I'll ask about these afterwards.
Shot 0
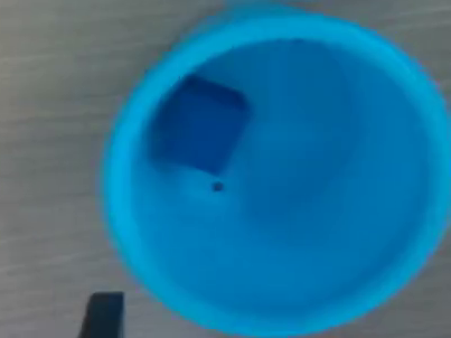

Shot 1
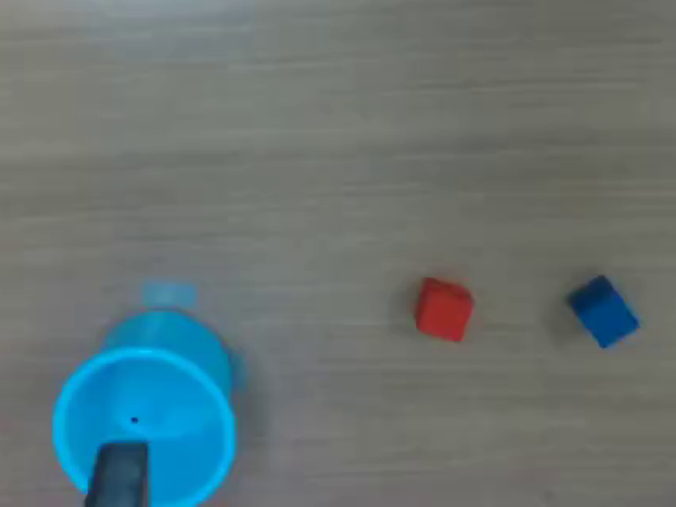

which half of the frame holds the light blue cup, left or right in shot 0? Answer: Right.
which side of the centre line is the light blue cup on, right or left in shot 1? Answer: Left.
